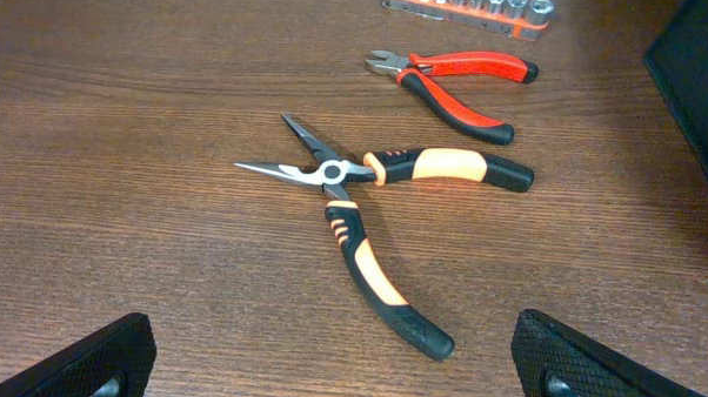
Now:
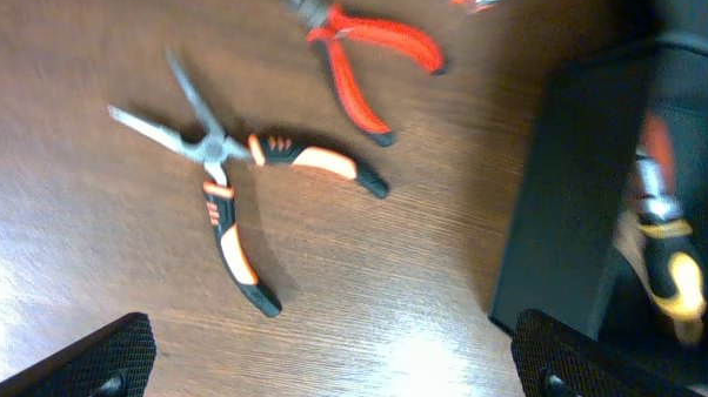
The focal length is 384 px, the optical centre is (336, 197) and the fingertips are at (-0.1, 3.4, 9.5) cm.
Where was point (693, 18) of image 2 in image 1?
out of view
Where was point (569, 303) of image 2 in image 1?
out of view
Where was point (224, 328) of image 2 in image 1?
out of view
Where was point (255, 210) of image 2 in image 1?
[386, 236]
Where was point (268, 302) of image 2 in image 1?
[431, 333]
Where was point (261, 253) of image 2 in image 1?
[405, 284]
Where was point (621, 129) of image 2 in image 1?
out of view
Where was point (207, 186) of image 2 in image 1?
[329, 202]
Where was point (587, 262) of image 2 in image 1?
out of view
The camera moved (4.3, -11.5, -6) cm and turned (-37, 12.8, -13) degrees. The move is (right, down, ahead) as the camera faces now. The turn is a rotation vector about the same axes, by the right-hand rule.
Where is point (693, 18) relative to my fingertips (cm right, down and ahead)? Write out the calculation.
Same point in image 1: out of view, so can't triangulate
Depth ~ 18.7 cm
Right of the camera ~ 17.6 cm
Down from the camera ~ -8.8 cm
Offset = (right, down, depth) - fingertips = (17.6, -8.8, 18.7) - (-0.1, 3.4, 9.5) = (17.7, -12.2, 9.2) cm
Between the fingers? no
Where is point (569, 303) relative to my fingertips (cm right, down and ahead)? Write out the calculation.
Same point in image 1: out of view, so can't triangulate
Depth ~ 21.0 cm
Right of the camera ~ 13.0 cm
Down from the camera ~ 5.9 cm
Offset = (right, down, depth) - fingertips = (13.0, 5.9, 21.0) - (-0.1, 3.4, 9.5) = (13.1, 2.5, 11.5) cm
Between the fingers? no
